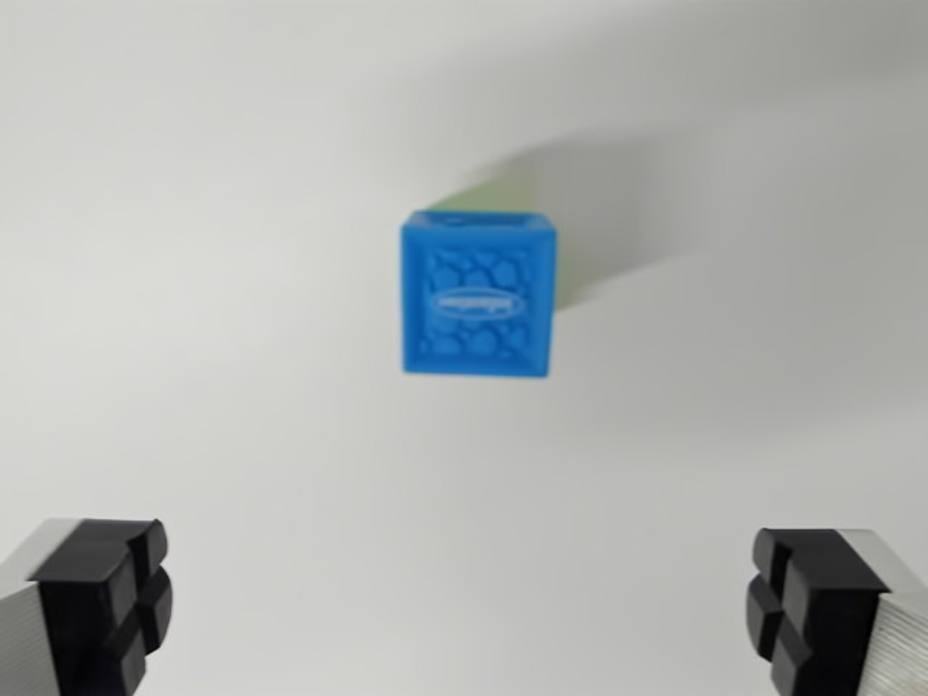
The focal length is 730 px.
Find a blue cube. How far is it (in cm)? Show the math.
Pixel: (479, 268)
Opposite edges: (403, 290), (552, 295)
Apparent span = √((552 - 403)² + (295 - 290)²) = 149 px
Real span ≈ 5.2 cm
Distance from the camera = focal length × real span / apparent span = 730 × 5.2 / 149 = 25.5 cm
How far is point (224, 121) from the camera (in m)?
0.340
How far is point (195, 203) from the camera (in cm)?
35.1
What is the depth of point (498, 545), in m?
0.402
